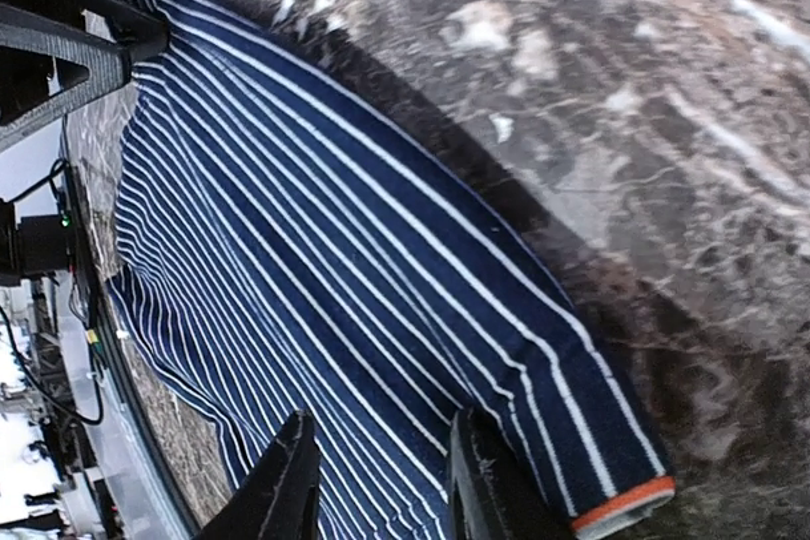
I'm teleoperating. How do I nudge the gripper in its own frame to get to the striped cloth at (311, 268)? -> 2.0cm left; 2.2cm up; 4.4cm forward
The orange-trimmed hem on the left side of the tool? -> No
